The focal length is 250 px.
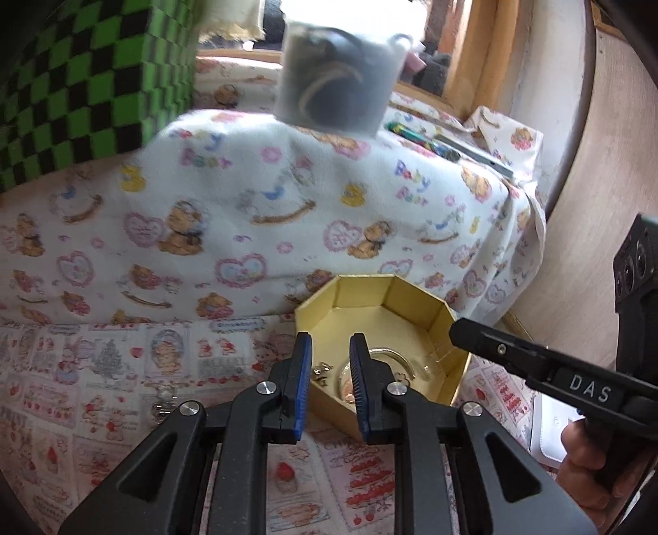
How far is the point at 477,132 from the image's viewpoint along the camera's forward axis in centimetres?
26.7

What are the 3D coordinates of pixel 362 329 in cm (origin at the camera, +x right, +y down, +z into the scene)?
(3.0, 4.6, 20.9)

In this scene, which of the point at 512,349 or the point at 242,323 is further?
the point at 242,323

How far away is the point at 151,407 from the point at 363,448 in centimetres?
14.3

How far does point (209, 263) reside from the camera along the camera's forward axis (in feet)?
0.502

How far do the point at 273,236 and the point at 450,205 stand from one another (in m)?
0.134

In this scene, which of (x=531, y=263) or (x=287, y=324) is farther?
(x=531, y=263)

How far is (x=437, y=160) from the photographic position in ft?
0.522

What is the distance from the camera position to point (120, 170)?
0.091 metres

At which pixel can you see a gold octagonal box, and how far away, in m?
(442,319), 0.189 m

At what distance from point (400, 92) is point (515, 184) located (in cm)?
17.3

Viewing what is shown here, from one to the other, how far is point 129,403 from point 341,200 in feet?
0.657

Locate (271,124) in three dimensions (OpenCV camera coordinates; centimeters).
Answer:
(-3.0, -8.0, 11.6)

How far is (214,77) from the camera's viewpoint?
0.151m

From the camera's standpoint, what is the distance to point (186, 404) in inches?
2.65

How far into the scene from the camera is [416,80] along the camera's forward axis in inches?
11.66

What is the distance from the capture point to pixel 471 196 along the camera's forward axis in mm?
178

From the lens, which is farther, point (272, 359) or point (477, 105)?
point (477, 105)

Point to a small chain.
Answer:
(321, 368)
